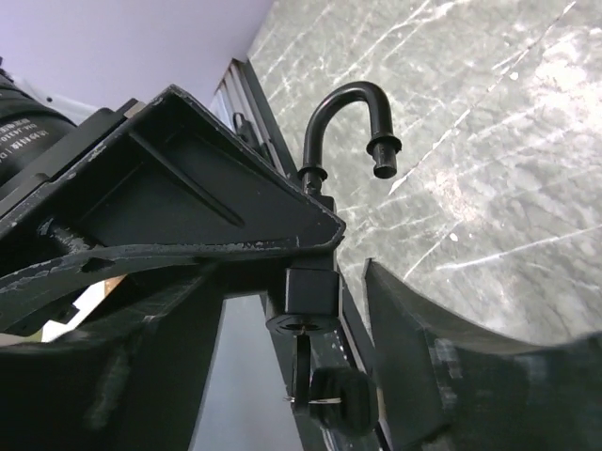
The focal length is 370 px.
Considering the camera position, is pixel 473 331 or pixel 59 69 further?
pixel 59 69

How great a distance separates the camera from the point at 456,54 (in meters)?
0.352

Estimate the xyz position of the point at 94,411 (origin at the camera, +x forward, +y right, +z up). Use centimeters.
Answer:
(6.0, -3.5, -3.1)

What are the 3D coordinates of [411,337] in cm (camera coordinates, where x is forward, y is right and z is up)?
(7.7, 2.2, -2.4)

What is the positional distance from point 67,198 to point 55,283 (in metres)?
0.026

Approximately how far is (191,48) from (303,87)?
12.56 inches

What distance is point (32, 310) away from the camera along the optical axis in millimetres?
117

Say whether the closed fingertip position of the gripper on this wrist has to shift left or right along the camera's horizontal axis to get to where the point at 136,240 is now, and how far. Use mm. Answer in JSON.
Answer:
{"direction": "left", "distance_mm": 50}

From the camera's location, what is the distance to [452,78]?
1.149ft

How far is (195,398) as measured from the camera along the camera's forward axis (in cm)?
10.5

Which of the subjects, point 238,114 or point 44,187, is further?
point 238,114

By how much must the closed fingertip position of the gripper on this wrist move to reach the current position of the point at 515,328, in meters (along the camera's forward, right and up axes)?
(0.123, 0.160, -0.060)

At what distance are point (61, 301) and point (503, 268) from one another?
0.289m

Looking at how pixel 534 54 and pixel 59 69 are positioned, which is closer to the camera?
pixel 534 54

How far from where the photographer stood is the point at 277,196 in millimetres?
133

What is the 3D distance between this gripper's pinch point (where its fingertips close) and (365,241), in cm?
26.7

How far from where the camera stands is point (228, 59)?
0.773 meters

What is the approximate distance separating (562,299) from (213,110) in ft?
2.466

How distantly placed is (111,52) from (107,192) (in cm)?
71.1

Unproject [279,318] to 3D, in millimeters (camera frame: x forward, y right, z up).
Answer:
(129, -10, -33)

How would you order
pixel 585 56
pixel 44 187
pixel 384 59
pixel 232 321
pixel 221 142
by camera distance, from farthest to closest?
pixel 232 321 → pixel 384 59 → pixel 585 56 → pixel 221 142 → pixel 44 187

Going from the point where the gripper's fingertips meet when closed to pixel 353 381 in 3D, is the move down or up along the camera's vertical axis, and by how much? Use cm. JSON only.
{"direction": "down", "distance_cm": 4.2}

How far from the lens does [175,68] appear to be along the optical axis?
0.753 m

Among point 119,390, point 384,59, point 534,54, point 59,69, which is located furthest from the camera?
point 59,69

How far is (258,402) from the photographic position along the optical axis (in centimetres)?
51.1

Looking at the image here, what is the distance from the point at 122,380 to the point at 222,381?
23.42 inches

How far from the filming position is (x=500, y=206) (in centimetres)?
29.6
